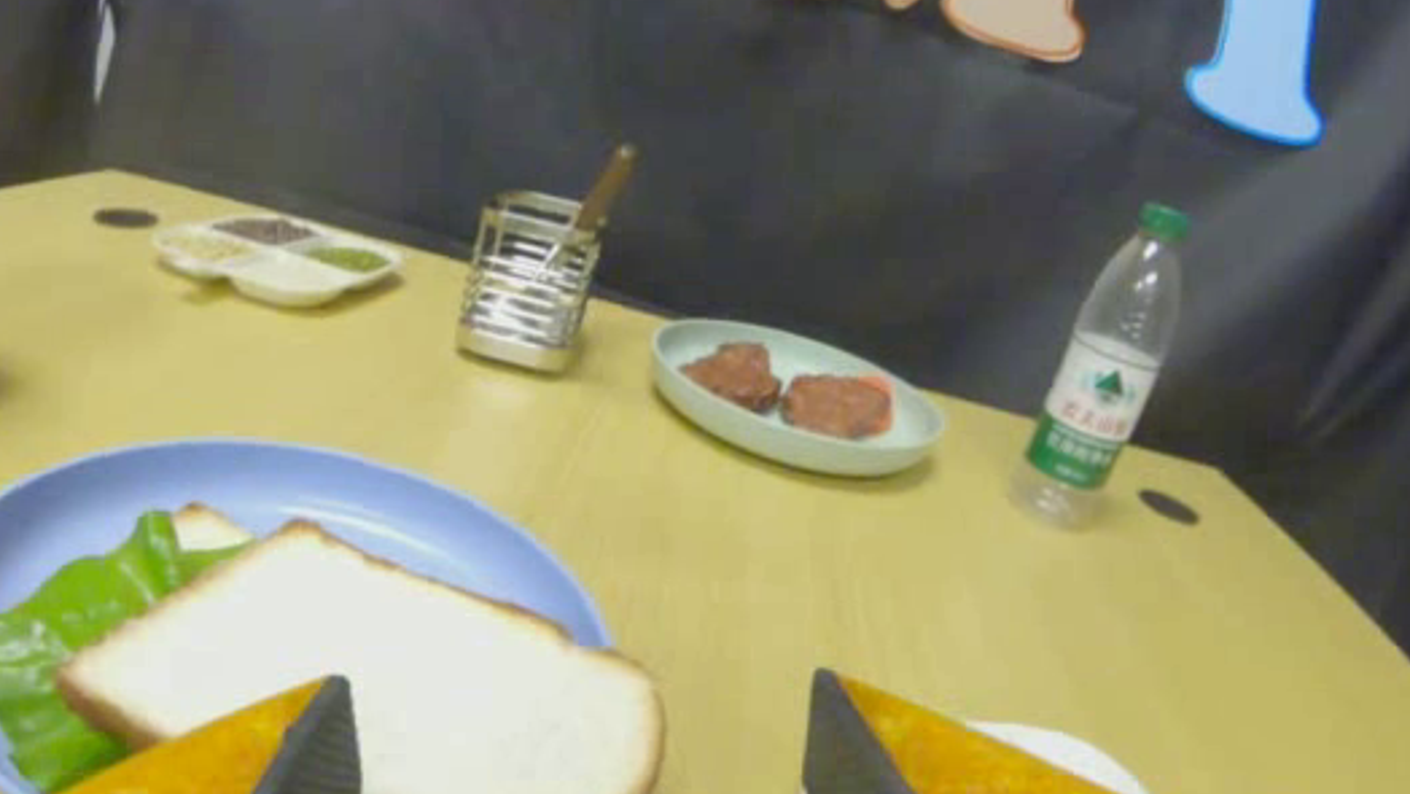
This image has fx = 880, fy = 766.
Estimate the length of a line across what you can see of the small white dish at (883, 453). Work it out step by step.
Real size ≈ 22.1 cm
Opposite edges: (651, 353), (932, 446)
Apparent size = sqrt((932 - 651)^2 + (446 - 353)^2) = 296 px
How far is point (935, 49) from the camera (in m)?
0.785
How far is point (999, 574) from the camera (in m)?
0.455
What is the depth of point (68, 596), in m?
0.239
